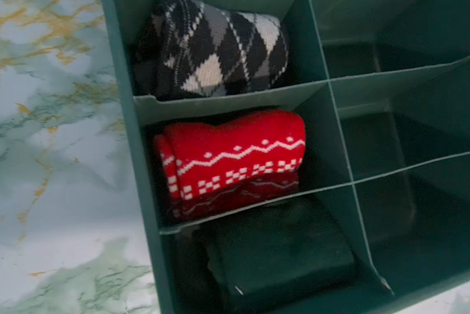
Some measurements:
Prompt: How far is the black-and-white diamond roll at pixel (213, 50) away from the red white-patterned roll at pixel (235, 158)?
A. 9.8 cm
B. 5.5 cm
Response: B

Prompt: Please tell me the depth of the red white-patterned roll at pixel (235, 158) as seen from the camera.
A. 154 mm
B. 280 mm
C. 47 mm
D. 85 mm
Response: A

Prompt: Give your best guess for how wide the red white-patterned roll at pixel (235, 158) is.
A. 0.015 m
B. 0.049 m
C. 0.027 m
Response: B

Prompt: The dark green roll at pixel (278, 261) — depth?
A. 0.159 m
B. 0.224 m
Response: A

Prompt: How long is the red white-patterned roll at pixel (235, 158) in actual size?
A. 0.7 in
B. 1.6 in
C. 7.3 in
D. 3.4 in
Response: D

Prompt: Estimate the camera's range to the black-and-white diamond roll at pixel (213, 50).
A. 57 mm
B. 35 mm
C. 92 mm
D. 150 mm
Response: D

